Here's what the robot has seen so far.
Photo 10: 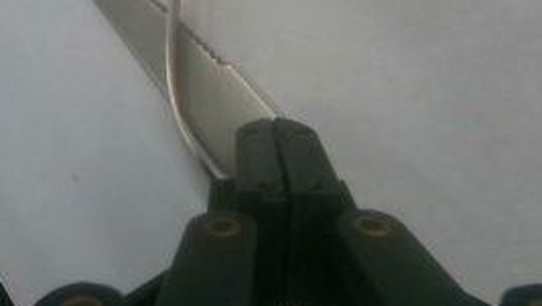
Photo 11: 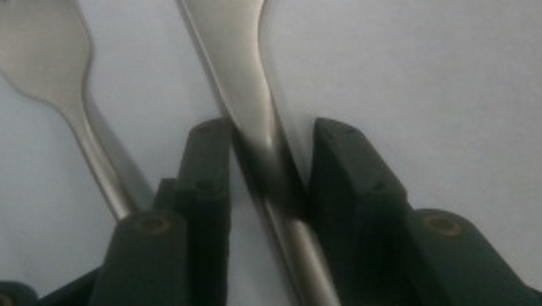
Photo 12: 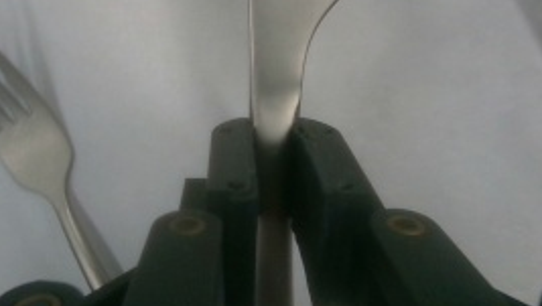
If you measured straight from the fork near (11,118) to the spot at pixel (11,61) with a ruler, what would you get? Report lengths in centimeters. Around 1.9 centimeters
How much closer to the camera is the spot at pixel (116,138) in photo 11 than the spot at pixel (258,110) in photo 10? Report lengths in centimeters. 2.1 centimeters
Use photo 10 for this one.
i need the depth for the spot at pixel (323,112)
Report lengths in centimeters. Around 12.9 centimeters
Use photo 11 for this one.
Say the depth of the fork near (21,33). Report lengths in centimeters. Around 10.0 centimeters
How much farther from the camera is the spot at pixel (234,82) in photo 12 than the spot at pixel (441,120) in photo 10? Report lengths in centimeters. 2.1 centimeters
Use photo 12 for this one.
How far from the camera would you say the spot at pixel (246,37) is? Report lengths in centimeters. Around 14.8 centimeters
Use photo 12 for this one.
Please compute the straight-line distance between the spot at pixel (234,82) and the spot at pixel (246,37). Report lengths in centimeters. Around 1.6 centimeters
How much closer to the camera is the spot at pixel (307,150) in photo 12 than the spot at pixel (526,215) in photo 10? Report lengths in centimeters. 4.5 centimeters
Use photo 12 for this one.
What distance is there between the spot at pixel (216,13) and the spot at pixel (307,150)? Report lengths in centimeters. Around 8.5 centimeters
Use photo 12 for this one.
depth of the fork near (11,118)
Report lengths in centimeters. Around 14.3 centimeters
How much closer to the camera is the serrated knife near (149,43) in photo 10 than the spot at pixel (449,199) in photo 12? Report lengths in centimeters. 2.5 centimeters
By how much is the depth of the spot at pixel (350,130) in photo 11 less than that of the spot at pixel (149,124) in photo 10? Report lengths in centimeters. 3.5 centimeters
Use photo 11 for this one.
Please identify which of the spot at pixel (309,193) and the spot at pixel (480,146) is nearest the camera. The spot at pixel (309,193)
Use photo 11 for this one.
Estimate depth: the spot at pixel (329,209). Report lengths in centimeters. Around 8.4 centimeters
